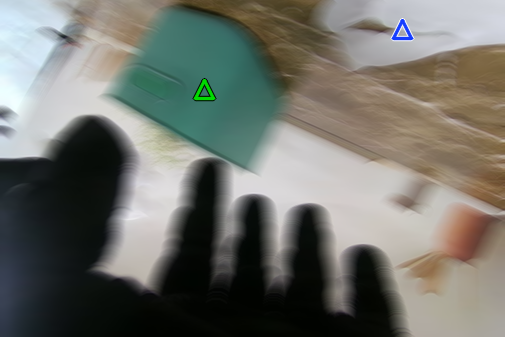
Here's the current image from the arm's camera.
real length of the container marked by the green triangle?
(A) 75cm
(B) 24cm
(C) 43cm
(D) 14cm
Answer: B
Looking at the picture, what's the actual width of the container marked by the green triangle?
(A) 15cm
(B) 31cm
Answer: A
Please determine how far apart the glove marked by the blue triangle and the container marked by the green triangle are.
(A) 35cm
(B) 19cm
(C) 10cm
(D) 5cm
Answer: B
